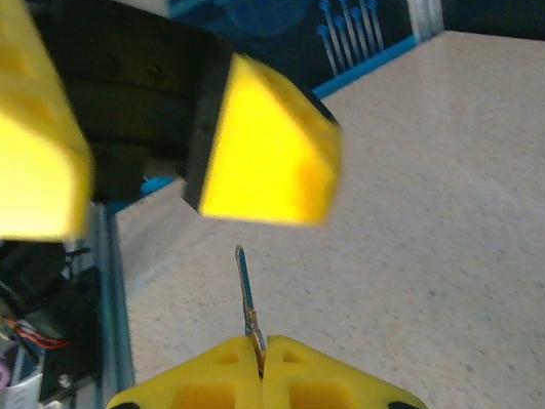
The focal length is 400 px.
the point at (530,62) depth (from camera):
584mm
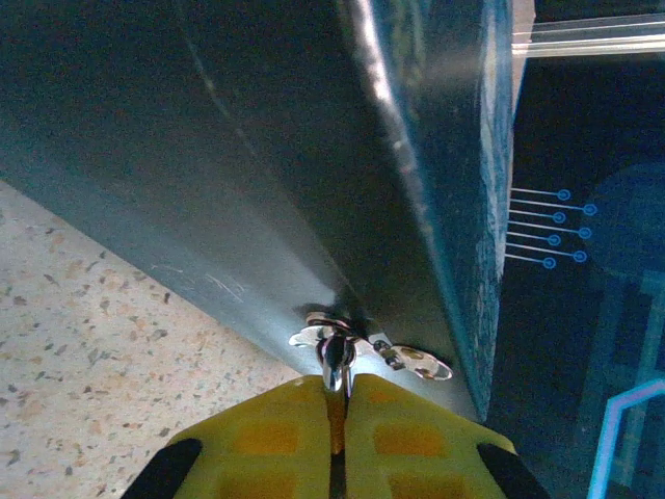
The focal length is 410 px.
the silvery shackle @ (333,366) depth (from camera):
83mm
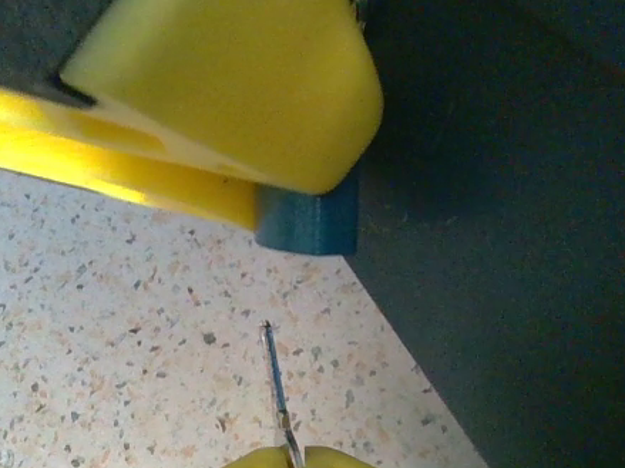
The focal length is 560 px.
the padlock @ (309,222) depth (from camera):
86mm
